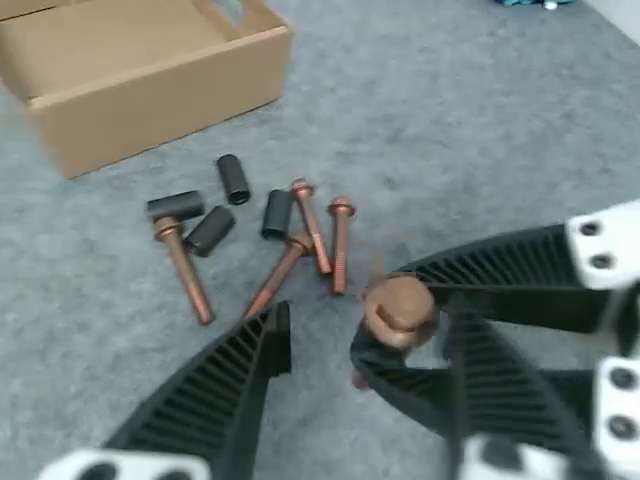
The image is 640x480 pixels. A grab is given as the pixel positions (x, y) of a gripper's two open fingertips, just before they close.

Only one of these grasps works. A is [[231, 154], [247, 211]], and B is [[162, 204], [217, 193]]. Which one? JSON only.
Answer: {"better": "A", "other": "misses"}

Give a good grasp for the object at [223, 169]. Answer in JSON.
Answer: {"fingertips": [[204, 186], [258, 178]]}

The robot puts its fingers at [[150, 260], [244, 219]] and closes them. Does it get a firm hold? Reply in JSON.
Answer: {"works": true}

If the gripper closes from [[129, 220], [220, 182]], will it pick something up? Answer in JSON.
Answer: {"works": false, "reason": "blocked"}

